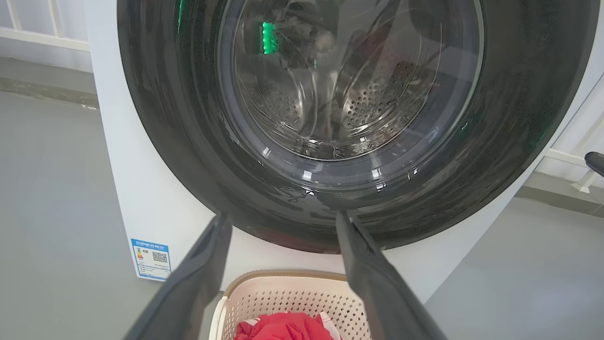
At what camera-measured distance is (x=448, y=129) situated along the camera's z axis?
316mm

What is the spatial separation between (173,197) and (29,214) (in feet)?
1.503

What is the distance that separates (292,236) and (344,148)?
0.143 m

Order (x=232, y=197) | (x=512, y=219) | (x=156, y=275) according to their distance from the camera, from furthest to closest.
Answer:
1. (x=512, y=219)
2. (x=156, y=275)
3. (x=232, y=197)

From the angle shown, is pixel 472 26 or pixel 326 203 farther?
pixel 326 203

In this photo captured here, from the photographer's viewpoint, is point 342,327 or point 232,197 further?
point 342,327

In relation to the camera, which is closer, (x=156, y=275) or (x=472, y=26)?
(x=472, y=26)

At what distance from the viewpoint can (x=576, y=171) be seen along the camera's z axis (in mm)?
1192

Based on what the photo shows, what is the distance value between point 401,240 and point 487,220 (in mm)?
147

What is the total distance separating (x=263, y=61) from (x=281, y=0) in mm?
66

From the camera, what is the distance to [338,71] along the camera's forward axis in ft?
1.036

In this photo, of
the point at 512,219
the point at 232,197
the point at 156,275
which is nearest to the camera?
the point at 232,197

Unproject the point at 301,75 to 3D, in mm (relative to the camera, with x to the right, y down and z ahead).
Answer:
(0, -114, 319)

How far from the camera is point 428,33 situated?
0.915 feet

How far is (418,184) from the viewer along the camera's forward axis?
33.7 centimetres

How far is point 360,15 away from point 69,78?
114.0 cm

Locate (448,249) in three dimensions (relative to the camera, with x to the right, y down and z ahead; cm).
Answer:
(23.8, 13.1, 42.9)

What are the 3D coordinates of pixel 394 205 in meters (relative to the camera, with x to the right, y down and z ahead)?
(0.121, 0.047, 0.347)

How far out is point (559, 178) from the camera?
122.6cm

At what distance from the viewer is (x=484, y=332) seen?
56.9 cm

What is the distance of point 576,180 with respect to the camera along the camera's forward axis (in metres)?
1.214

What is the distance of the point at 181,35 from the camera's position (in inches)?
10.08

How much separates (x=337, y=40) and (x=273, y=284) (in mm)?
380
